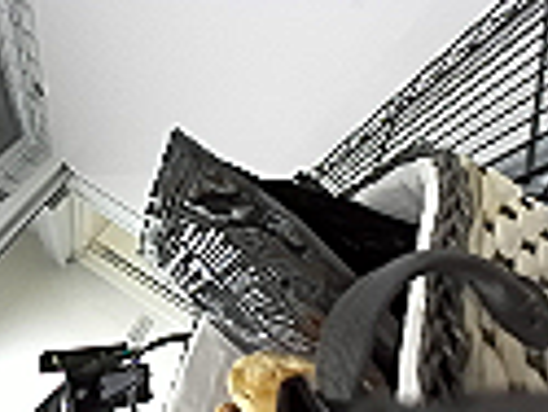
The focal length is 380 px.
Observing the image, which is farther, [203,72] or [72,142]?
[72,142]

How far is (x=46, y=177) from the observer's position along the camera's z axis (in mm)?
1371

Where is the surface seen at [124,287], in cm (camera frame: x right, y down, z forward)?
(-95.8, 52.2, 241.3)

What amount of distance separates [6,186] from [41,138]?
20.9 cm

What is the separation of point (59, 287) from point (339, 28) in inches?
93.57

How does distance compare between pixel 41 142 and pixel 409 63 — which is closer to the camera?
pixel 409 63

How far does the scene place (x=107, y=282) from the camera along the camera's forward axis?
2438mm

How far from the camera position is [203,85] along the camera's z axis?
2.787 feet

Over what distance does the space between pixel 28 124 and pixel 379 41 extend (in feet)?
3.970

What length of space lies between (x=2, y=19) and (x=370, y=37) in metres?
0.906

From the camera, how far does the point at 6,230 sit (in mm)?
1284

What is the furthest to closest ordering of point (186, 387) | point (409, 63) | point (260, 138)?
1. point (260, 138)
2. point (409, 63)
3. point (186, 387)

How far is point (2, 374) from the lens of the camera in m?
2.084

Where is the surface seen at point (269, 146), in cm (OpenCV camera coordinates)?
(-1.1, -14.0, 91.0)

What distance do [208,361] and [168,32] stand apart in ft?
2.120

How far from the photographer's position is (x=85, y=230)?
2189mm

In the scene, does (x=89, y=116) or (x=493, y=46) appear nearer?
(x=493, y=46)

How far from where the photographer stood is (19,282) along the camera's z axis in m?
2.268

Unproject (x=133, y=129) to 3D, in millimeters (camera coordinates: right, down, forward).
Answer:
(-402, -220, 1080)

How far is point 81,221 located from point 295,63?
68.21 inches

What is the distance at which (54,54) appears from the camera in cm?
98.2

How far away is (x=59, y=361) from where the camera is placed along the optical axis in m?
0.516

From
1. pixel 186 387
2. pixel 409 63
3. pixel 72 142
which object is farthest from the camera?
pixel 72 142
